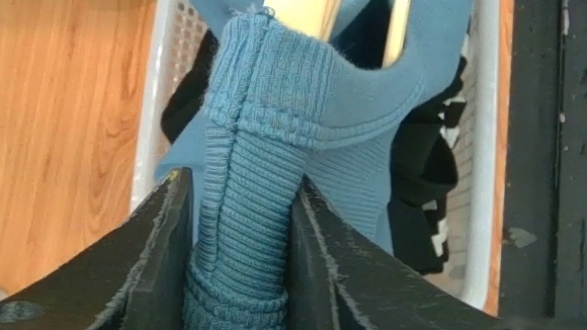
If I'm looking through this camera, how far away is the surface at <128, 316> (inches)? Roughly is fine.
3in.

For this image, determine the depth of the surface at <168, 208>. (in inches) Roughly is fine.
5in.

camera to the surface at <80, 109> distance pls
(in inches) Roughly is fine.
26in.

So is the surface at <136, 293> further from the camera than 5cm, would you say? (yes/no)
Yes.

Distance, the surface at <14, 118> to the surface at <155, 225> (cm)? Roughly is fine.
65cm.

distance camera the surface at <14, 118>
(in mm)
693mm.

